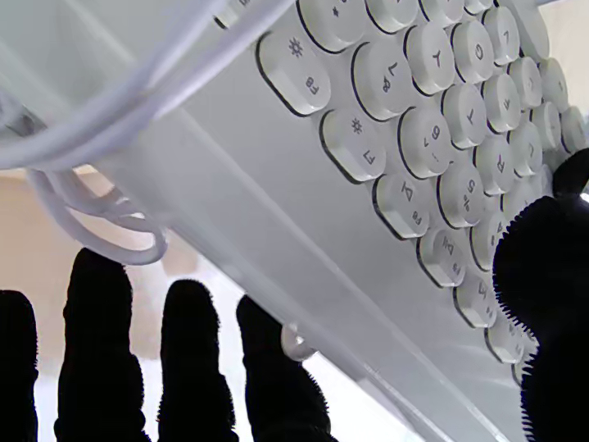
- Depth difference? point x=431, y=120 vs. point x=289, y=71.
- 3.3 centimeters
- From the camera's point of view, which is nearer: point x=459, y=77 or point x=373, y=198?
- point x=373, y=198
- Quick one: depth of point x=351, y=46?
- 10.5 centimeters
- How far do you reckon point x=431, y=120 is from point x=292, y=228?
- 5.5 centimeters
